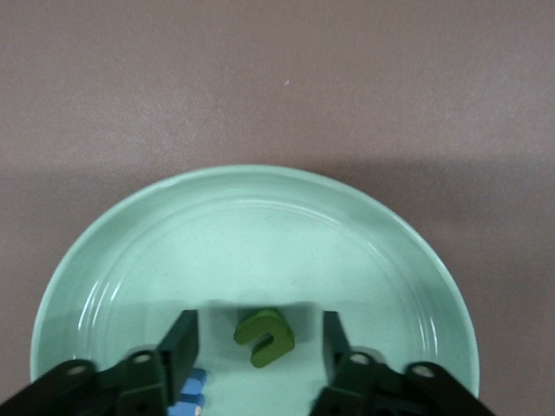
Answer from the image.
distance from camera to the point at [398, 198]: 16.3 cm
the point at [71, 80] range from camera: 16.0 cm
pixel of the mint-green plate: [260, 234]
